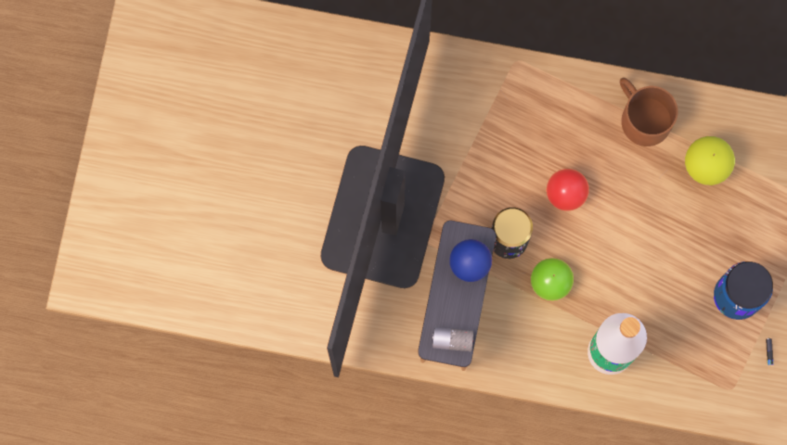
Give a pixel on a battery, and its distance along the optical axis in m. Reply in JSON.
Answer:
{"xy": [453, 339], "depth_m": 3.220}

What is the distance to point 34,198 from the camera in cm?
429.7

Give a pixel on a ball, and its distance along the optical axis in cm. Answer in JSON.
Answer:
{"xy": [470, 260], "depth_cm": 321.0}

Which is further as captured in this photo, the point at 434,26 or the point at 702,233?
the point at 434,26

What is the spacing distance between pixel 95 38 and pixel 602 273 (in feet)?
4.599

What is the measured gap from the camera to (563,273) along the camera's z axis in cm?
341.2

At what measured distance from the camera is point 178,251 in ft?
11.430

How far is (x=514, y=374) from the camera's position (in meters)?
3.444

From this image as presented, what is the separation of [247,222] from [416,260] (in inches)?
11.49

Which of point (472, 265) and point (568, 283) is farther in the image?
point (568, 283)

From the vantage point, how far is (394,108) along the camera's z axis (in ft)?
10.057

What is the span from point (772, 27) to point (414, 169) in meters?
0.820

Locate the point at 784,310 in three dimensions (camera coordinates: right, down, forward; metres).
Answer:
(0.653, 0.146, 3.464)

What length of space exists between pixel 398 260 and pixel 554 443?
88.4 cm

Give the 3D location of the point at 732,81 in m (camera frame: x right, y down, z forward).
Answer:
(0.698, -0.291, 4.274)

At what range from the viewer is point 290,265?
3.479m

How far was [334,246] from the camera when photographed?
3475 mm

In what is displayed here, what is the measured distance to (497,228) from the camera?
11.042 feet
